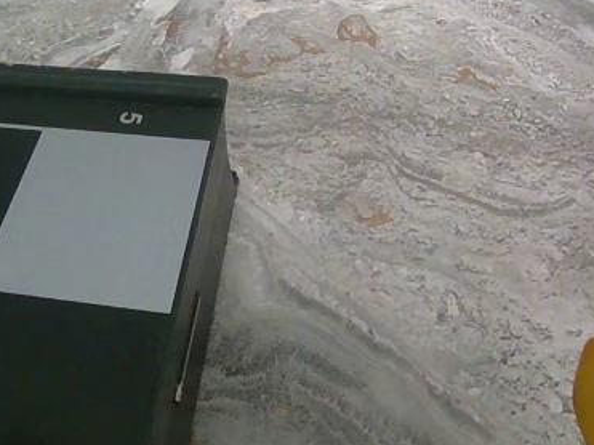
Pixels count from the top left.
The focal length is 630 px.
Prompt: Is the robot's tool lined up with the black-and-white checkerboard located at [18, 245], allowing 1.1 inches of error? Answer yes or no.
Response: no

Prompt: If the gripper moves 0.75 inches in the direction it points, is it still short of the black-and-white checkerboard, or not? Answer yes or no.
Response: yes

